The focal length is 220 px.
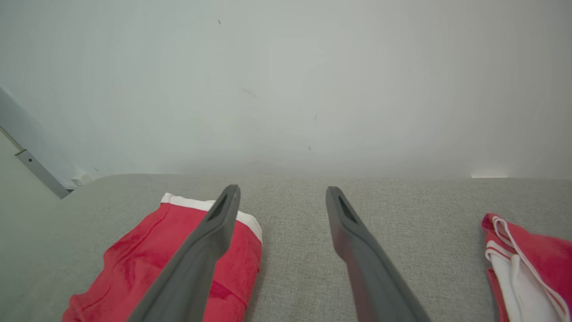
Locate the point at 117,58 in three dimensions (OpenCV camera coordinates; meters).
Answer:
(-0.458, -0.279, 0.581)

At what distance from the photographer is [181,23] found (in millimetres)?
480

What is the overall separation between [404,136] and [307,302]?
44.5 cm

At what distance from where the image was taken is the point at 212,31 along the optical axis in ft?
1.554

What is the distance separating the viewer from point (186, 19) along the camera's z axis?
1.544 ft

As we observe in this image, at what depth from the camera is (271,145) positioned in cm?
62.7

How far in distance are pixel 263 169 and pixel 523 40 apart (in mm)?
626

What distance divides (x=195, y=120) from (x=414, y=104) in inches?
22.21

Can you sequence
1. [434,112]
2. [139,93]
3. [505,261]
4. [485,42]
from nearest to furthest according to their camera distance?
[505,261] → [485,42] → [434,112] → [139,93]

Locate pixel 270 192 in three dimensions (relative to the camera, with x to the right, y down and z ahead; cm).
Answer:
(-2.5, 4.8, 33.9)

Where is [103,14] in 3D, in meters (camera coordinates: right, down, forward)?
(-0.446, -0.359, 0.512)

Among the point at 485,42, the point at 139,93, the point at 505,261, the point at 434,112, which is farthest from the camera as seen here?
the point at 139,93

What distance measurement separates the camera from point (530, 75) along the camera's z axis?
14.52 inches

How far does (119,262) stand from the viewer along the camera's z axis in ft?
0.657

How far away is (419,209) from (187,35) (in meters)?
0.566

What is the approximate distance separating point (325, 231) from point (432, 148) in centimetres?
40.4

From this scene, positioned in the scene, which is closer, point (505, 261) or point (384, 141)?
point (505, 261)

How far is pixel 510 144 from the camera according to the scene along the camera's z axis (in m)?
0.455

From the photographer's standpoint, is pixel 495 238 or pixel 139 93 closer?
pixel 495 238

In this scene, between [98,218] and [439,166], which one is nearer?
[98,218]

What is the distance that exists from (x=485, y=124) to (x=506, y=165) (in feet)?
0.434

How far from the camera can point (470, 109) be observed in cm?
43.5

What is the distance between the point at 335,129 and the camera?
54.5 cm
